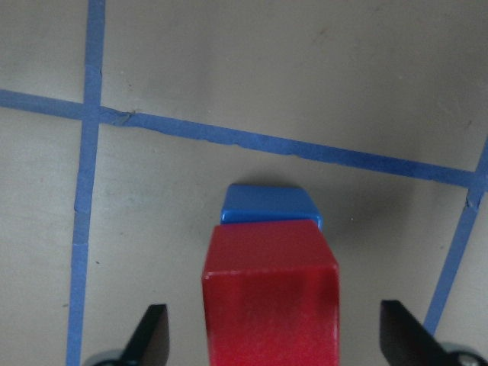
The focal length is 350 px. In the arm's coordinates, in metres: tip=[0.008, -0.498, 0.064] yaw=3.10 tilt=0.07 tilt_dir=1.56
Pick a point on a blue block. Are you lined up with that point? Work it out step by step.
Blue block: pixel (249, 203)
Spot straight below the gripper: (271, 311)
Offset right in the image ~ -0.009 m
Offset up in the image ~ 0.044 m
Image right, in the arm's axes = (cos(yaw), sin(yaw)) = (cos(3.10), sin(3.10)) = (-0.999, 0.042)
Image up, in the arm's axes = (-sin(yaw), cos(yaw)) = (-0.042, -0.999)
Move = offset right * image right + offset up * image up = -0.009 * (-0.999, 0.042) + 0.044 * (-0.042, -0.999) = (0.007, -0.044) m
New position = tip + move = (0.008, -0.498) + (0.007, -0.044) = (0.015, -0.542) m
Length of the move = sqrt(0.007**2 + (-0.044)**2) = 0.045 m
Lined up (within 0.02 m)? 0.045 >= 0.02, so no
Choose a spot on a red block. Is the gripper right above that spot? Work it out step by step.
Red block: pixel (270, 277)
Spot straight below the gripper: (271, 311)
Offset right in the image ~ -0.002 m
Offset up in the image ~ 0.029 m
Image right, in the arm's axes = (cos(yaw), sin(yaw)) = (cos(3.10), sin(3.10)) = (-0.999, 0.042)
Image up, in the arm's axes = (-sin(yaw), cos(yaw)) = (-0.042, -0.999)
Move = offset right * image right + offset up * image up = -0.002 * (-0.999, 0.042) + 0.029 * (-0.042, -0.999) = (0.001, -0.029) m
New position = tip + move = (0.008, -0.498) + (0.001, -0.029) = (0.009, -0.527) m
Length of the move = sqrt(0.001**2 + (-0.029)**2) = 0.029 m
Lined up (within 0.02 m)? 0.029 >= 0.02, so no
